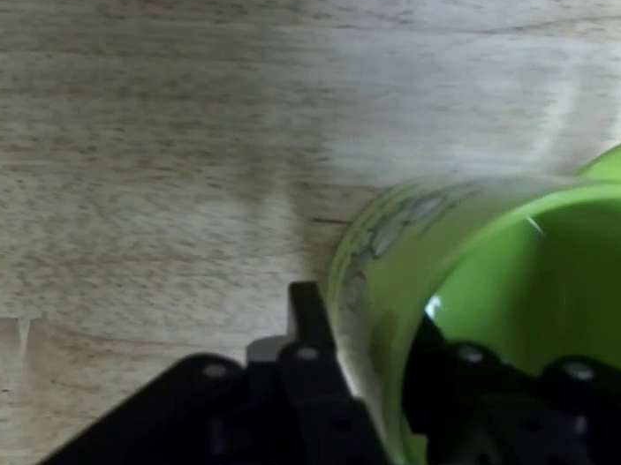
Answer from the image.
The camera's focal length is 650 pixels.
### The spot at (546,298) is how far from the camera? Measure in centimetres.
22.5 centimetres

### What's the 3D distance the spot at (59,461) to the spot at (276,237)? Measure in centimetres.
13.5 centimetres

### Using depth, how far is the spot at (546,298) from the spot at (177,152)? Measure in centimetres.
13.2 centimetres

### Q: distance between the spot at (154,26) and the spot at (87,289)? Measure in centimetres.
9.1 centimetres

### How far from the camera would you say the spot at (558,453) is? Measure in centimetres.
9.5 centimetres

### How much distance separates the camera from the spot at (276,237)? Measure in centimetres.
22.0 centimetres

